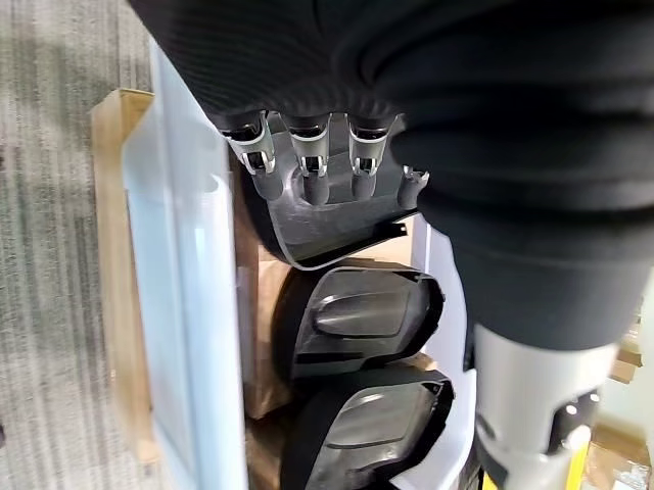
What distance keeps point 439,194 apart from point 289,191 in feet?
0.725

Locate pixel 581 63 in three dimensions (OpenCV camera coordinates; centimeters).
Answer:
(3.1, -2.5, 4.0)

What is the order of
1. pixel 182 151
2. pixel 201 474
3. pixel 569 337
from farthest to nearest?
pixel 201 474, pixel 182 151, pixel 569 337

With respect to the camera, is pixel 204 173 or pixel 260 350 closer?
pixel 204 173

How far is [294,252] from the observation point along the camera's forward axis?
0.275 meters

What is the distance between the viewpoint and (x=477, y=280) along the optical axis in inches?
2.41

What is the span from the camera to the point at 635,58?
38 mm

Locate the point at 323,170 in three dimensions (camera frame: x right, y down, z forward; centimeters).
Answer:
(-0.5, -4.7, 16.1)

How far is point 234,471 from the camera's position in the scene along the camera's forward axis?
174 millimetres

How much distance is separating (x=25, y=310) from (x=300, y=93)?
21.52 inches

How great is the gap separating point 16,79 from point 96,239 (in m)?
0.217

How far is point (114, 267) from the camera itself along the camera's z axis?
1.296 feet

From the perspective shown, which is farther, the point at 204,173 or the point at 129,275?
the point at 129,275

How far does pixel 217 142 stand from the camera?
0.148 meters

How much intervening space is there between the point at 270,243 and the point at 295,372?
0.399 feet

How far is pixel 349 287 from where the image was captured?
31.7 centimetres

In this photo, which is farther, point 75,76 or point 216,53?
point 75,76

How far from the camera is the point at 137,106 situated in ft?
1.145

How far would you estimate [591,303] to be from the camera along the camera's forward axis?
5.1cm

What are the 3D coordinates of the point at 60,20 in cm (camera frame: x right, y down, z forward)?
(-35.8, -31.9, 41.2)

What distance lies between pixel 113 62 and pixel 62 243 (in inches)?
10.51

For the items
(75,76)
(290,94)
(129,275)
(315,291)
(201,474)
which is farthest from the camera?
(75,76)

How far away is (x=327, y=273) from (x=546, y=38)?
0.247 m
